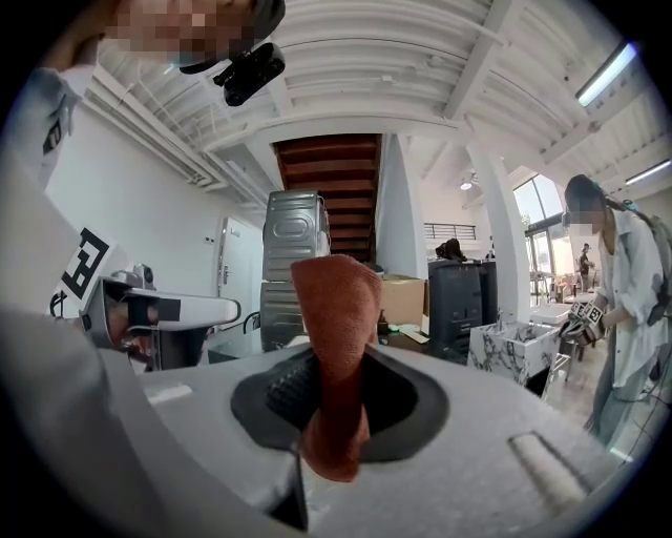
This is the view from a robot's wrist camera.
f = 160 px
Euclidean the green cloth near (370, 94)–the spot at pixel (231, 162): not in frame
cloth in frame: 1
